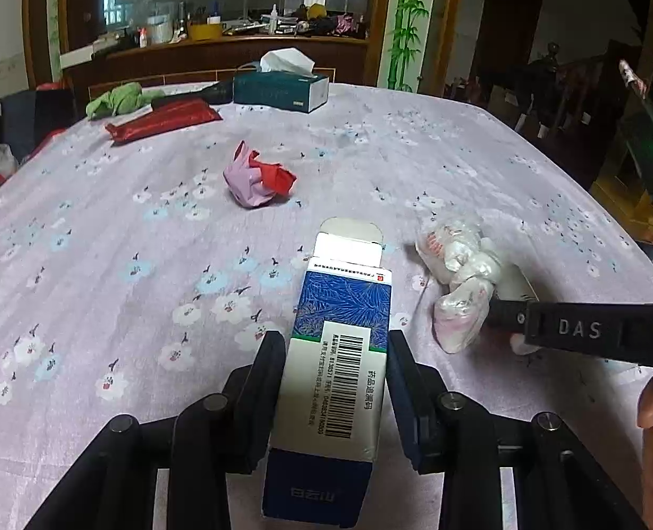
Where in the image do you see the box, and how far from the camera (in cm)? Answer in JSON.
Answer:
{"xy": [336, 368], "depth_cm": 10.4}

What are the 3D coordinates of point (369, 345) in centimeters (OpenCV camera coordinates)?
(1.5, 2.8, 11.0)

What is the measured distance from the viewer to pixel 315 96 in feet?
1.55

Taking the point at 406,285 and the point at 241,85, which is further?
the point at 241,85

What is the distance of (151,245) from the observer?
0.738ft

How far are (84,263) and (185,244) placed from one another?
8.8 cm

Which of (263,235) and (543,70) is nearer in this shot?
(263,235)

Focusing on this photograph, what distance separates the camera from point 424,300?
20.7 centimetres

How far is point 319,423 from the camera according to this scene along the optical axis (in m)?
0.09

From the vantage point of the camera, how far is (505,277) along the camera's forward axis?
0.18 meters

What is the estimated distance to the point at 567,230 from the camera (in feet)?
0.96

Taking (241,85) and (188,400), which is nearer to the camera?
(188,400)

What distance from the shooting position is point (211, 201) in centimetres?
27.2

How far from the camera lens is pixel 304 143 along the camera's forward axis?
37.8 cm

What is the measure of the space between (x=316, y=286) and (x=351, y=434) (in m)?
0.06

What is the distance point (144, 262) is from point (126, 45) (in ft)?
3.81

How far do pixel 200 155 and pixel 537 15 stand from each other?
17.907ft

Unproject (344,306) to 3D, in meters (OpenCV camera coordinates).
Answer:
(0.007, 0.015, 0.119)

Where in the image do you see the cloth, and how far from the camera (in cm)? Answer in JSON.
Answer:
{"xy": [99, 231], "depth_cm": 23.2}
